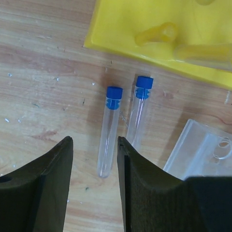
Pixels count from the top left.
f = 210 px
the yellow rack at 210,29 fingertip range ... 0.114 m
